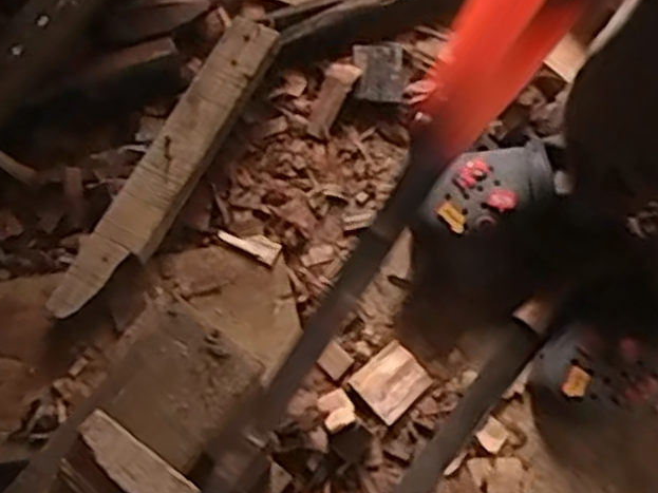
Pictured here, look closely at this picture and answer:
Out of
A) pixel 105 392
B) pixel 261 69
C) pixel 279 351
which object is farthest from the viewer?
pixel 261 69

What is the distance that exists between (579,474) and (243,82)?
1.787ft

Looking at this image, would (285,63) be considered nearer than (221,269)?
No

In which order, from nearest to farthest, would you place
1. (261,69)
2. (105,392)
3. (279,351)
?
(105,392) < (279,351) < (261,69)

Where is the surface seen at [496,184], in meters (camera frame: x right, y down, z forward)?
(0.175, -0.067, 0.883)

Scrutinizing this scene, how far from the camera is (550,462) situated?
0.880m

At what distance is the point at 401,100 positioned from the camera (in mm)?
983

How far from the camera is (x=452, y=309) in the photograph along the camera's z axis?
2.955ft

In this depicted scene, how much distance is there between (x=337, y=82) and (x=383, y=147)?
95 mm

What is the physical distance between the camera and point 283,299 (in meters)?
0.863

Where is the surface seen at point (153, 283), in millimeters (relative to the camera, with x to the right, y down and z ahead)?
(-185, 39, 841)

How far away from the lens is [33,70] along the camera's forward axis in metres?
0.847

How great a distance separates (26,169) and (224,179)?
0.226 meters

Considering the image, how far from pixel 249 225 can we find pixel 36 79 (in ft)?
0.938

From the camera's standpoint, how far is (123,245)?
0.826 metres

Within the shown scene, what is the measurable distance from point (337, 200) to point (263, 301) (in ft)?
0.526

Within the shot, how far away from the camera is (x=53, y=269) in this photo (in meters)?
0.858

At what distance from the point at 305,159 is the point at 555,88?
1.054 ft

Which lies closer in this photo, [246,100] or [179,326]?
[179,326]

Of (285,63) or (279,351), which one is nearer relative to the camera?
(279,351)

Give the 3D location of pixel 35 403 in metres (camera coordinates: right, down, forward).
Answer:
(-0.291, 0.156, 0.784)

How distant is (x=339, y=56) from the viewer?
989 mm

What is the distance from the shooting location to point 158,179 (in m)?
0.850
